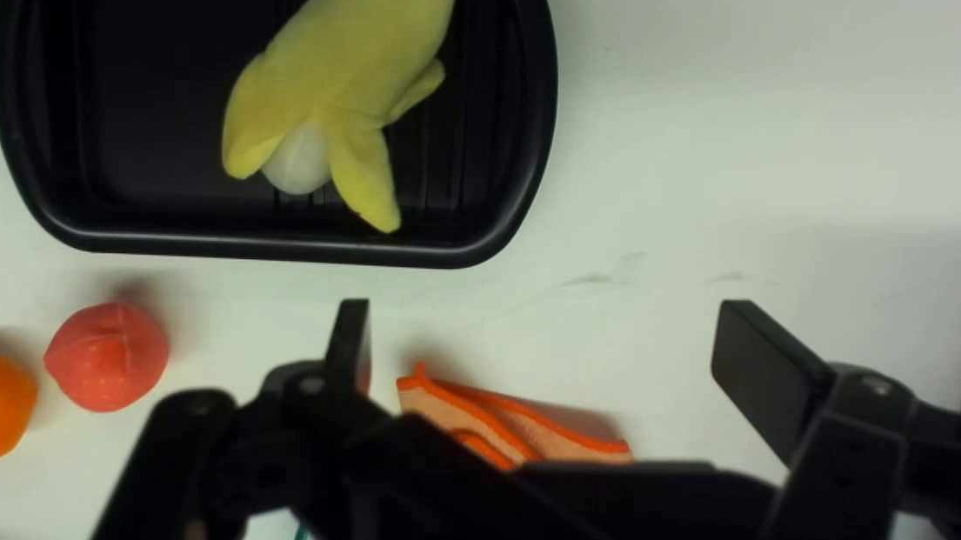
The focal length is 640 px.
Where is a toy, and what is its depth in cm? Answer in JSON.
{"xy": [359, 39], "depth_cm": 24.7}
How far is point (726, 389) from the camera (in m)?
0.153
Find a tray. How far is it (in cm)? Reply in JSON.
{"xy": [159, 83], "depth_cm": 31.4}
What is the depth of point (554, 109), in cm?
28.5
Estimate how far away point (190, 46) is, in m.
0.310
